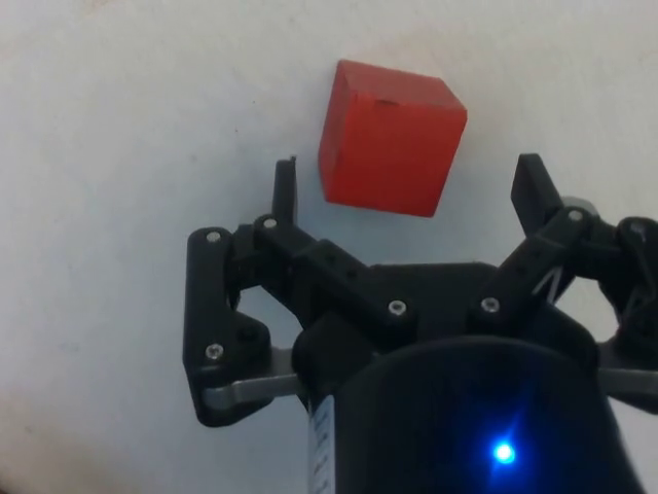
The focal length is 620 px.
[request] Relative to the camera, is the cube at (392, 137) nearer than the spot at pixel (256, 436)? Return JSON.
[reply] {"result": true}
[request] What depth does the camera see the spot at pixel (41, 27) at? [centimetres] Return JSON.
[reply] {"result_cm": 26.5}
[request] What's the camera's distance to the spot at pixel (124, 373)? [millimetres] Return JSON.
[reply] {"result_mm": 366}
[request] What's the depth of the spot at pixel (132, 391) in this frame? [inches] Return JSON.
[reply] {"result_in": 14.7}
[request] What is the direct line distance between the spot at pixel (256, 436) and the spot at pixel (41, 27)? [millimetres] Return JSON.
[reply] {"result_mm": 265}
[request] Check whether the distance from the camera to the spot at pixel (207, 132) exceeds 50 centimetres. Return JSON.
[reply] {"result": false}
